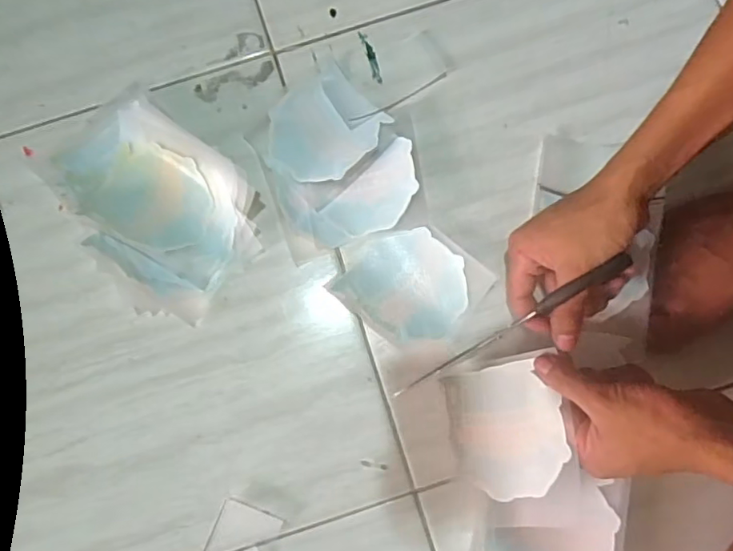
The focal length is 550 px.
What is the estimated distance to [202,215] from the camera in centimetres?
46.3

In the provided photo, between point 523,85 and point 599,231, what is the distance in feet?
0.61

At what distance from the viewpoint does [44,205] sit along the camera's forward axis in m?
0.48

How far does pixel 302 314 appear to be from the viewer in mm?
456

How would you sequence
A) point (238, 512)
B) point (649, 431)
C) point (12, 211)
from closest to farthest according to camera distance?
point (649, 431), point (238, 512), point (12, 211)

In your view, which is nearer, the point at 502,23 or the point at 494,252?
the point at 494,252

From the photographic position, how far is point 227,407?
447mm

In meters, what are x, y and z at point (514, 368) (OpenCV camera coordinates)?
(0.114, 0.072, 0.422)

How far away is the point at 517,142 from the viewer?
482 mm

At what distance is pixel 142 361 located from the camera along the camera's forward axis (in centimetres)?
45.4

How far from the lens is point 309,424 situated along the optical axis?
17.43 inches

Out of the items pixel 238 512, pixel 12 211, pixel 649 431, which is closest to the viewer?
pixel 649 431

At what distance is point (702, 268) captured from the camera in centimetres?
41.5

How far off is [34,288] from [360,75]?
34.0 centimetres

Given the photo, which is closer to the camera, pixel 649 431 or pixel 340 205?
pixel 649 431

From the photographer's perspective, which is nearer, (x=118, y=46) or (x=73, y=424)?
(x=73, y=424)

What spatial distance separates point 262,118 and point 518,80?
0.756ft

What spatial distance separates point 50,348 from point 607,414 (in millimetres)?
435

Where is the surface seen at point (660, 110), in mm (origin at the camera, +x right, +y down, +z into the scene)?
(190, -106, 355)

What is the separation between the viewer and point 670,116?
352 mm

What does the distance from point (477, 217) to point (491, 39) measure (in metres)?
0.17

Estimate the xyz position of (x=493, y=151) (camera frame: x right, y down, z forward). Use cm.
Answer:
(11.1, -10.8, 48.1)

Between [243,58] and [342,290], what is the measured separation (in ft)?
0.77
